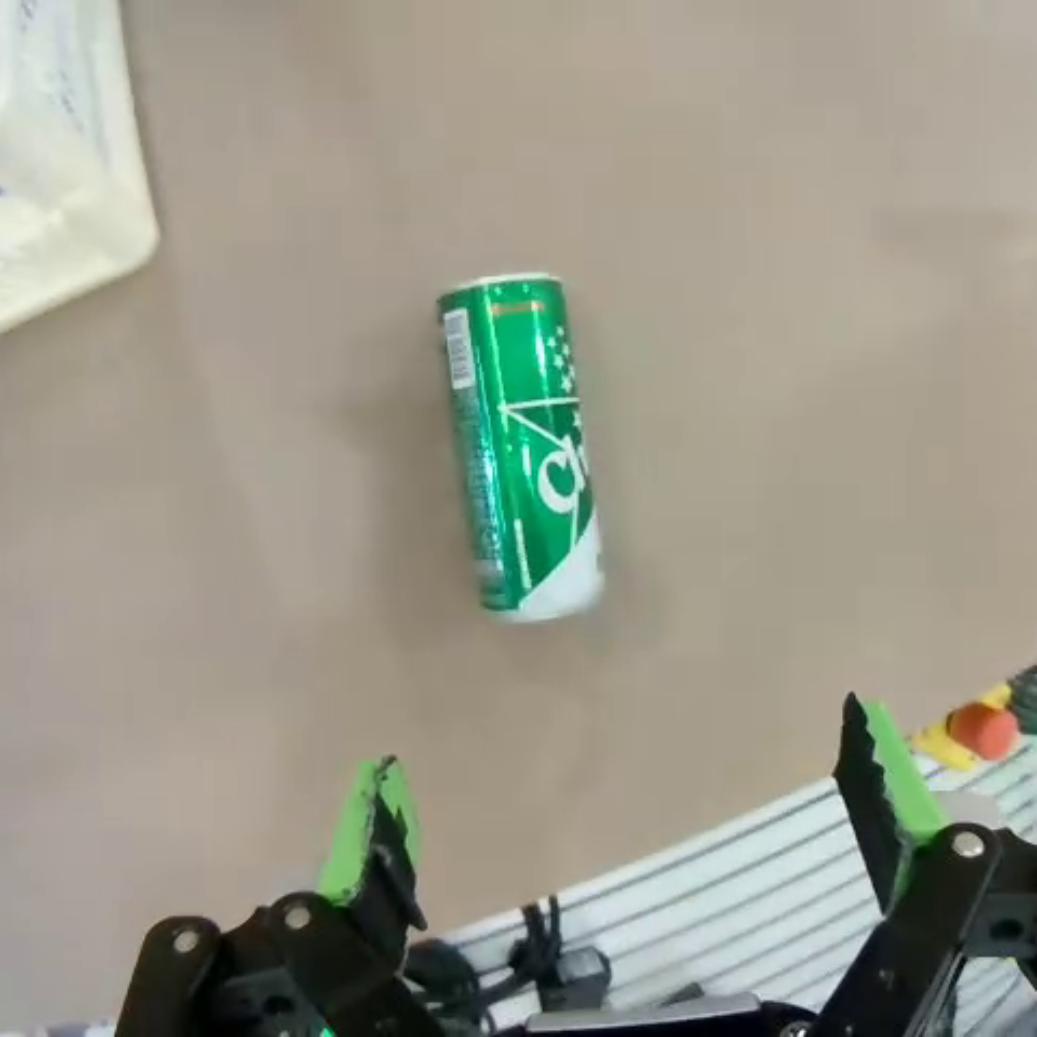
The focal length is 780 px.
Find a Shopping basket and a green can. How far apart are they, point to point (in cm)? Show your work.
Shopping basket: at (1, 195), depth ≈ 17.2 cm
Green can: at (521, 443), depth ≈ 29.4 cm
Gap across the image ≈ 16.6 cm
Depth gap = 29.4 - 17.2 = 12.2 cm
Straight-line distance = sqrt(gap across the image^2 + depth gap^2) = sqrt(16.6^2 + 12.2^2) = 20.6 cm
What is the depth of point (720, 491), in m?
0.37
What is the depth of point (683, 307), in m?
0.36
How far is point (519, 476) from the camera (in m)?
0.29
